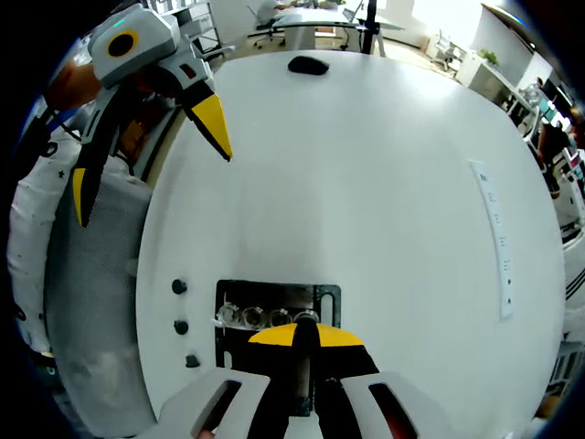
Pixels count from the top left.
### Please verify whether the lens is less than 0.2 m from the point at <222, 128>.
Yep

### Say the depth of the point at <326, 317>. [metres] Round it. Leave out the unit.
0.19

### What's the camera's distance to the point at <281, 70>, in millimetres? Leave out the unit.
344

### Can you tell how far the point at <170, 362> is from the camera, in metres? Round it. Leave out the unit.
0.17

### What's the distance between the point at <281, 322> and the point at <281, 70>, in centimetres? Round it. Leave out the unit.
51

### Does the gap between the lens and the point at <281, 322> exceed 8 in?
Nope

